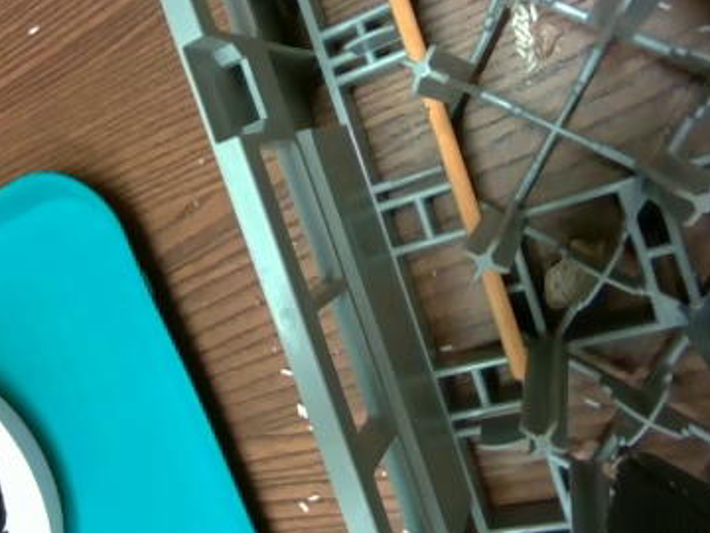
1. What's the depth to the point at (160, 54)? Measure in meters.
0.288
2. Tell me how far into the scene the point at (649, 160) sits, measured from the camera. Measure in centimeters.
23.9
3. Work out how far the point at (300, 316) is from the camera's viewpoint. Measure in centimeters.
18.4
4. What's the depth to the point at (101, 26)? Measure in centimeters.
29.4
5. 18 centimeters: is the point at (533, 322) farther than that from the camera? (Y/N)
Y
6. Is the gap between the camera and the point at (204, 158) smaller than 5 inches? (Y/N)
N
